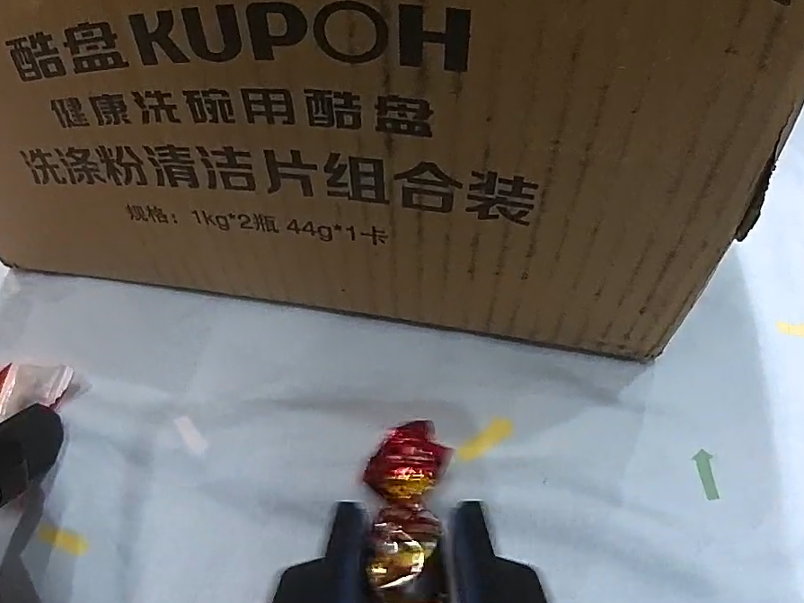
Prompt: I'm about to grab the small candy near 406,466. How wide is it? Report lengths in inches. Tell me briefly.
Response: Just about 0.6 inches.

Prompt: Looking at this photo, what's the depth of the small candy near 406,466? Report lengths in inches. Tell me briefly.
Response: Approximately 4.8 inches.

